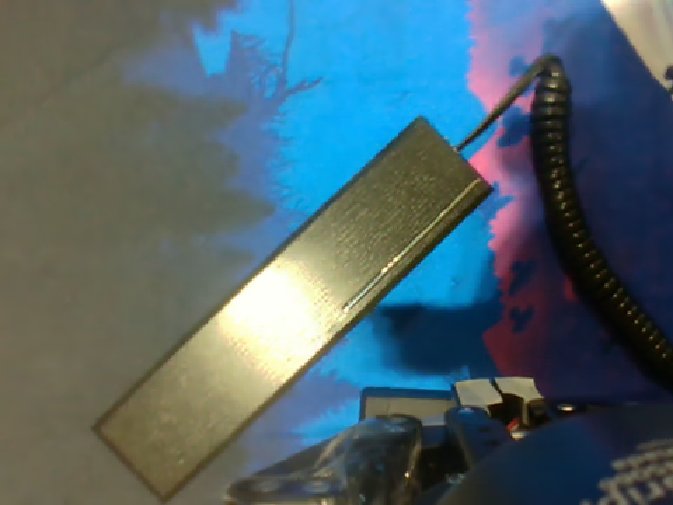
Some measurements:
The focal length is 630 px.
Operator: Find the depth of the point at (49, 277). [millimeters] Leave out the unit.
Robot: 300
Operator: Estimate the distance that separates the point at (655, 176) and the point at (104, 251). [millimeters] Leave out the unit.
Robot: 248
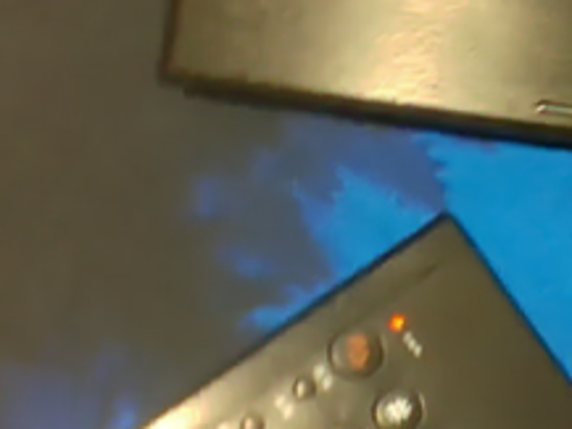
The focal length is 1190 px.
Operator: Find the depth of the point at (280, 369). [millimeters] Leave out the unit.
Robot: 345
Operator: Estimate the distance that separates the point at (465, 246) and the point at (233, 127). [millimeters] Leave out the unit.
Robot: 84
